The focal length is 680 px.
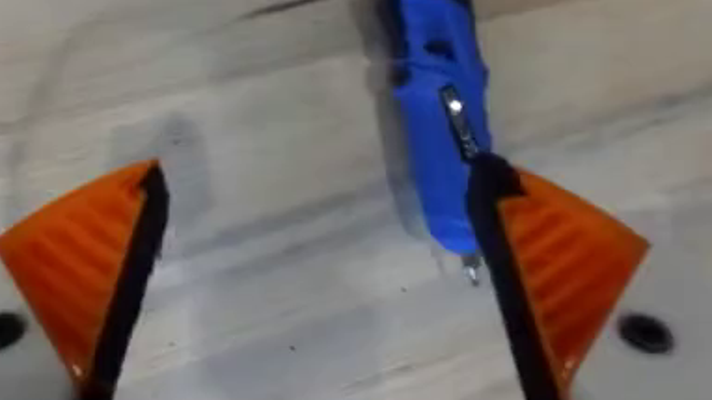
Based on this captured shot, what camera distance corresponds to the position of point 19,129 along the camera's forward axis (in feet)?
1.088

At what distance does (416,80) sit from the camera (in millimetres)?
369

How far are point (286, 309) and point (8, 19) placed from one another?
0.214 meters

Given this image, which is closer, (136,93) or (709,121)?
(136,93)

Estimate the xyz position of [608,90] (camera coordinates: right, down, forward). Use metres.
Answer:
(0.162, -0.071, 0.448)

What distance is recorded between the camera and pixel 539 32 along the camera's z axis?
0.428 meters

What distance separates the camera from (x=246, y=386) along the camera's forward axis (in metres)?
0.388

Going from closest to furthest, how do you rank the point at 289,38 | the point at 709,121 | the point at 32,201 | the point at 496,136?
the point at 32,201 → the point at 289,38 → the point at 496,136 → the point at 709,121

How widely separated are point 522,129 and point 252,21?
180mm

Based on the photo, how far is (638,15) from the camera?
0.451 metres

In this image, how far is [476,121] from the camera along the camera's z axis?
37.5 cm

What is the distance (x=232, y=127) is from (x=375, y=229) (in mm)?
104

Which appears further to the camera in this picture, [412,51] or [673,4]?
[673,4]

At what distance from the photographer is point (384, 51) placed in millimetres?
394

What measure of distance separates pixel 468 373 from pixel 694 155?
0.701 ft

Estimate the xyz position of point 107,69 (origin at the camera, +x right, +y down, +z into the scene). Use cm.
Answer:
(-13.0, -6.8, 34.3)

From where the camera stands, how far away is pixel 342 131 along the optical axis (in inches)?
15.36

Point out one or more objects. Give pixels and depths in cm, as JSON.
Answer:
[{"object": "screwdriver", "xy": [431, 75], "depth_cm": 36.8}]
